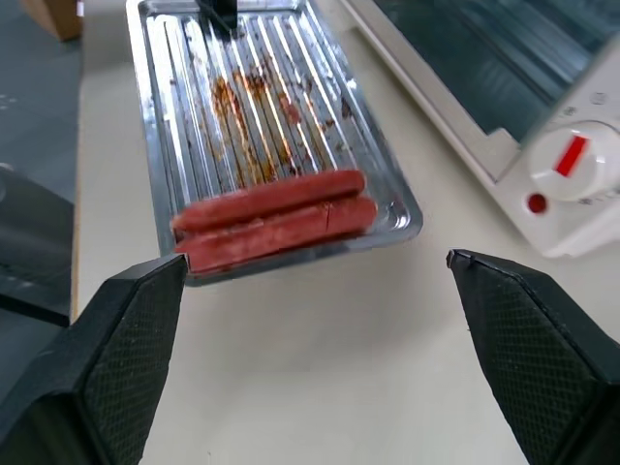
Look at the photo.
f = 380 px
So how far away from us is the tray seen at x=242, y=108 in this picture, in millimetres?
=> 278
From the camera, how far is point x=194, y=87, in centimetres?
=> 28.0
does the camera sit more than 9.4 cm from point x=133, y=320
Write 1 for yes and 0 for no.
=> 0
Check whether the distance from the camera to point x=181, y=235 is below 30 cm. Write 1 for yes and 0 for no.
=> 1
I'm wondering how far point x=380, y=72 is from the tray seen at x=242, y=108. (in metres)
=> 0.146
